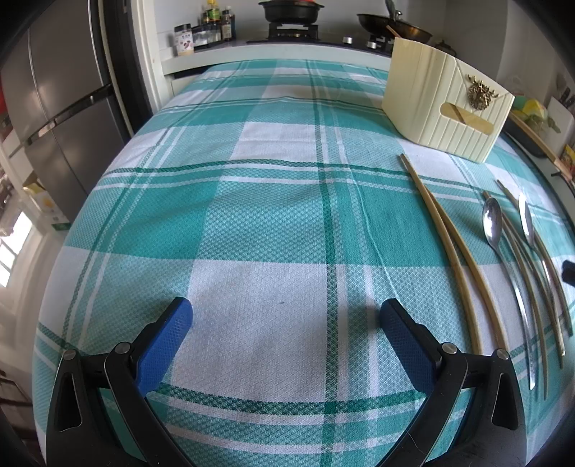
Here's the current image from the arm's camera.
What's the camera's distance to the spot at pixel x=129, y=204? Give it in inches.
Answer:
about 6.1 in
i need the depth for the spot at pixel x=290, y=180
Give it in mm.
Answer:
about 168 mm
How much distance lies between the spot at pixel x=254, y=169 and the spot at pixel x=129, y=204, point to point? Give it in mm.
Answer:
about 114 mm
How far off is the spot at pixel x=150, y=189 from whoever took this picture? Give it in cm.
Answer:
about 16.5 cm
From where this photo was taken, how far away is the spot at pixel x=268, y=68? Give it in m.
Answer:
about 0.420 m
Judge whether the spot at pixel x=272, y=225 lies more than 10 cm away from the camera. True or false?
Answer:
true
